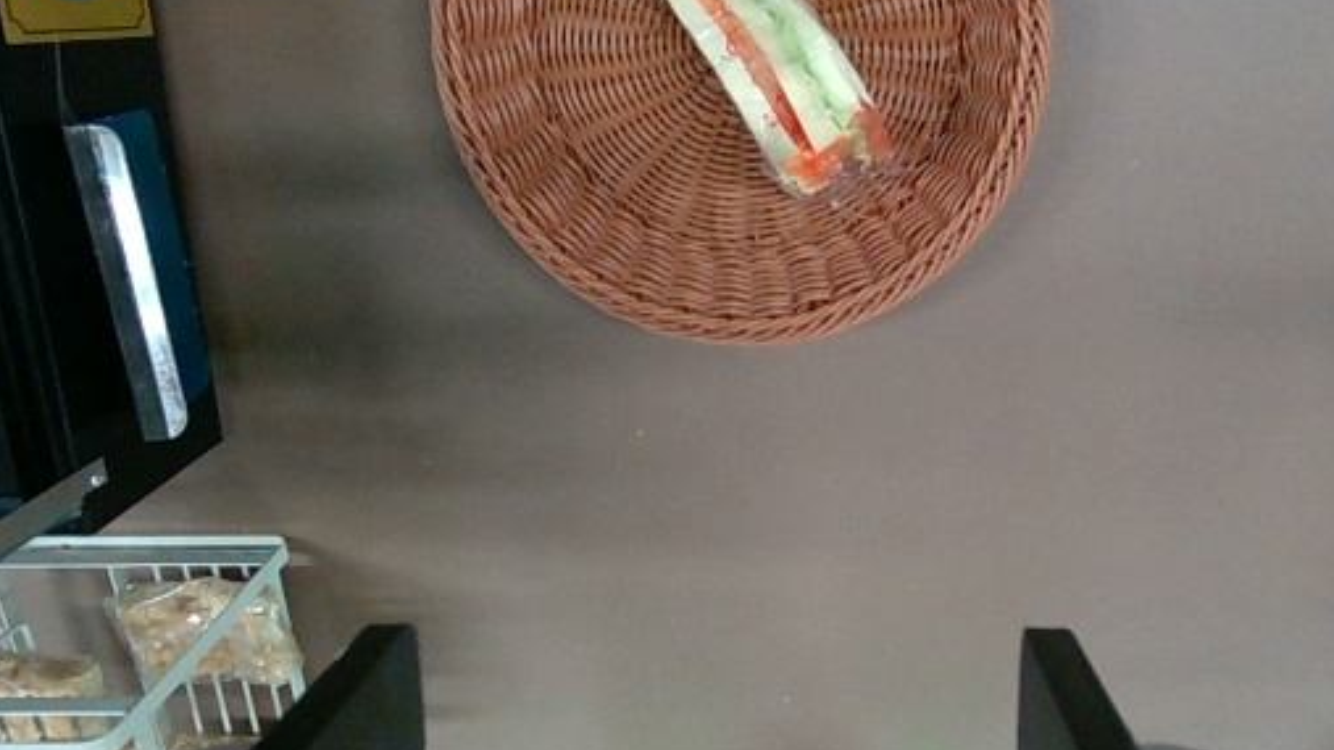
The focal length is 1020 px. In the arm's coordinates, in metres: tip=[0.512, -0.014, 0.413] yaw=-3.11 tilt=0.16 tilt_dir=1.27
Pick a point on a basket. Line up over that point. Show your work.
Basket: pixel (561, 175)
Spot straight below the gripper: (816, 176)
Error right in the picture ≈ -0.133 m
Error up in the picture ≈ 0.005 m
Picture right, in the arm's axes = (cos(yaw), sin(yaw)) = (cos(-3.11), sin(-3.11)) = (-1.000, -0.032)
Picture up, in the arm's axes = (-sin(yaw), cos(yaw)) = (0.032, -1.000)
Move = error right · picture right + error up · picture up = -0.133 · (-1.000, -0.032) + 0.005 · (0.032, -1.000) = (0.133, -0.001) m
Goal = tip + move = (0.512, -0.014) + (0.133, -0.001) = (0.645, -0.015) m
Distance to move = √(0.133² + (-0.001)²) = 0.133 m
Already lined up (within 0.02 m)? 0.133 ≥ 0.02, so no
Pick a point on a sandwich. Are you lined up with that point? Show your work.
Sandwich: pixel (764, 46)
Spot straight below the gripper: (816, 176)
Error right in the picture ≈ -0.019 m
Error up in the picture ≈ 0.074 m
Picture right, in the arm's axes = (cos(yaw), sin(yaw)) = (cos(-3.11), sin(-3.11)) = (-1.000, -0.032)
Picture up, in the arm's axes = (-sin(yaw), cos(yaw)) = (0.032, -1.000)
Move = error right · picture right + error up · picture up = -0.019 · (-1.000, -0.032) + 0.074 · (0.032, -1.000) = (0.021, -0.073) m
Goal = tip + move = (0.512, -0.014) + (0.021, -0.073) = (0.533, -0.087) m
Distance to move = √(0.021² + (-0.073)²) = 0.076 m
Lined up (within 0.02 m)? 0.076 ≥ 0.02, so no
